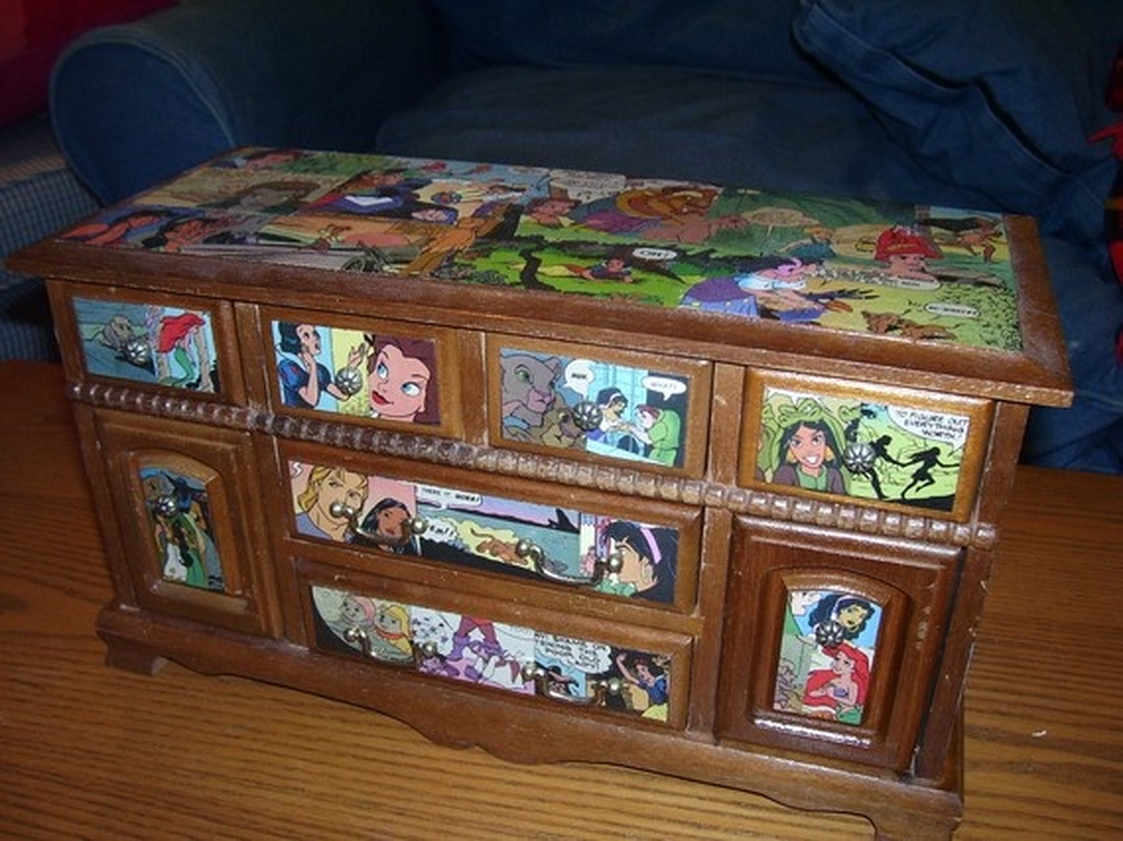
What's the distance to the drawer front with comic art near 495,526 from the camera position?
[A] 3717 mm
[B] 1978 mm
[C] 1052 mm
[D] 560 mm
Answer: D
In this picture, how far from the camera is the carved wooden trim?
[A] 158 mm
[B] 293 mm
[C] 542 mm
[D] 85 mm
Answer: C
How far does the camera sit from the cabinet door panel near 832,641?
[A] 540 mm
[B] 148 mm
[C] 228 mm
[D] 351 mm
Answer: A
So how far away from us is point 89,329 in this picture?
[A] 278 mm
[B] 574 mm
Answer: B
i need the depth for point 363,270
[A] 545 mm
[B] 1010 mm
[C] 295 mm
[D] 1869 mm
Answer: A
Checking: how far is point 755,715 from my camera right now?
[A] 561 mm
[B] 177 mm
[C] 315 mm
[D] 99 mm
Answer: A
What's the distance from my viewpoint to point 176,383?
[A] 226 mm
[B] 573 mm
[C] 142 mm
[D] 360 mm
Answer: B
